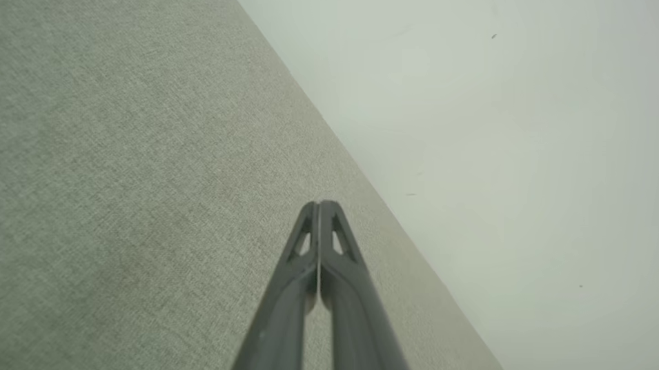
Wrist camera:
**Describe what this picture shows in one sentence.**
A closed grey gripper points toward a plain grey-green textured surface, with a pale, lightly marked surface beyond its slanted edge.

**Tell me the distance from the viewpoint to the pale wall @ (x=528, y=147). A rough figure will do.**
59 cm

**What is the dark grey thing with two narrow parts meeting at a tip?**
It is a gripper with its two fingers closed together.

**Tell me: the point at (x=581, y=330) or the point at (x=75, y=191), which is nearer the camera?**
The point at (x=75, y=191)

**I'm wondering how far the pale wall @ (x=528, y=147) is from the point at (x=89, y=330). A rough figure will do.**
66 cm

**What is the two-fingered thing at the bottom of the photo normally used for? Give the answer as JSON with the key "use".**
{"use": "gripping and picking up objects"}

